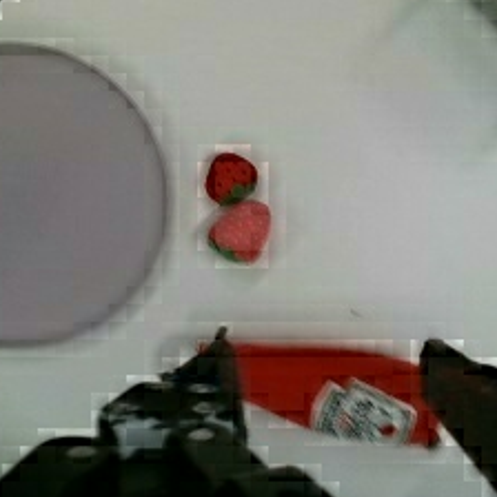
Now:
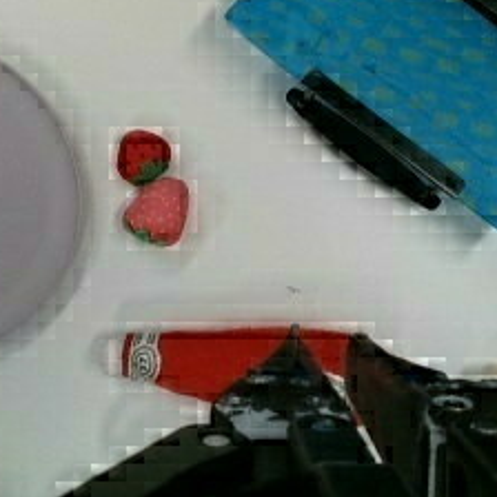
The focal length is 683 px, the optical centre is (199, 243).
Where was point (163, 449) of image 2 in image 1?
on the gripper
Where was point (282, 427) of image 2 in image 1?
on the gripper
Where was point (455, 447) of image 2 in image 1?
on the gripper
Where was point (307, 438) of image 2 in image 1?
on the gripper
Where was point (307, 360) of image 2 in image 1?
on the gripper
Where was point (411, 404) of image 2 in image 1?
on the gripper
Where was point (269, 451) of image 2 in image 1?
on the gripper
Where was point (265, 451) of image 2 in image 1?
on the gripper
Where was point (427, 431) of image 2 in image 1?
on the gripper
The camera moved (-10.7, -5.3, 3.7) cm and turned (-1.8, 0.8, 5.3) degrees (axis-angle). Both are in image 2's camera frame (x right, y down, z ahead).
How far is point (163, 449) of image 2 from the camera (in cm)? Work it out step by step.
Match in image 1: it moves with the camera, so can't triangulate
Estimated depth ~ 10.4 cm
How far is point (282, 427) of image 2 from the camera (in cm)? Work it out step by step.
Match in image 1: it moves with the camera, so can't triangulate
Estimated depth ~ 11.2 cm
